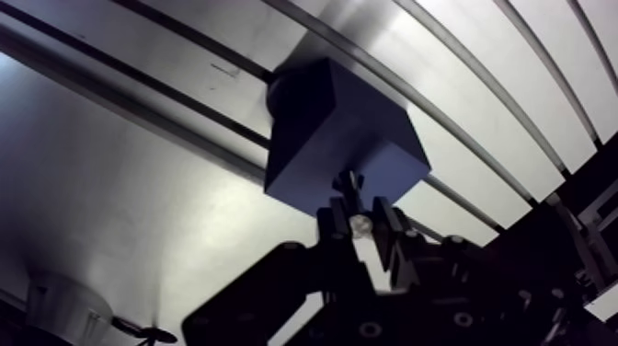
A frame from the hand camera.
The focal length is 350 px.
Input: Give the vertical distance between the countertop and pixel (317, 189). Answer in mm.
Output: approx. 65mm
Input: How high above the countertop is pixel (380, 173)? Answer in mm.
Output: approx. 66mm
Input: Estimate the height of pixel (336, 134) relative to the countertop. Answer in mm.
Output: approx. 65mm
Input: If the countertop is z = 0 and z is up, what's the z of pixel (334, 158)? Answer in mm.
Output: approx. 65mm
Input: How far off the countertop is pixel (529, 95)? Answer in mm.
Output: approx. 0mm
